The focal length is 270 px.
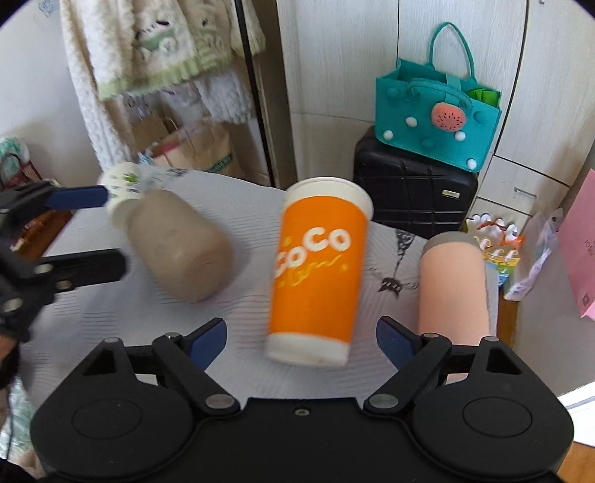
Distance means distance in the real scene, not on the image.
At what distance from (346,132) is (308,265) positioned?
0.81 metres

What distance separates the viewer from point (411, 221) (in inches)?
29.97

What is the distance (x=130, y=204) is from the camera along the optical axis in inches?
11.68

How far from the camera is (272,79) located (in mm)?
953

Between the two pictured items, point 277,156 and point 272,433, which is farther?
point 277,156

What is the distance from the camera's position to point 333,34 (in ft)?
1.94

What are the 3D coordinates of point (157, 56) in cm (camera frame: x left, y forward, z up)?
(35.4, 47.9, 50.4)

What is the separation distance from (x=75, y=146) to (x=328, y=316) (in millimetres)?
1516

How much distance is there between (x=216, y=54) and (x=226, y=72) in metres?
0.23

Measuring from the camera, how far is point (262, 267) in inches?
10.73

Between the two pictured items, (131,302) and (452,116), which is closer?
(131,302)

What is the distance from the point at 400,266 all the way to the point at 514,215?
2.995 ft

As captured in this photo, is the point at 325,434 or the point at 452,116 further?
the point at 452,116

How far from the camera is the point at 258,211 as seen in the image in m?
0.32

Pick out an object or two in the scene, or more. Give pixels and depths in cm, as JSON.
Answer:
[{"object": "beige cup", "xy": [179, 252], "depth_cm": 20.4}, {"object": "pink cup", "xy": [451, 282], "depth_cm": 18.8}]

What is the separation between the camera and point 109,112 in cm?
65.6

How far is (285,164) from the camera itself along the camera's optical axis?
4.137ft

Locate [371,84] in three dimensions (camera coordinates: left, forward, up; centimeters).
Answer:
(-21.3, 68.3, 51.9)
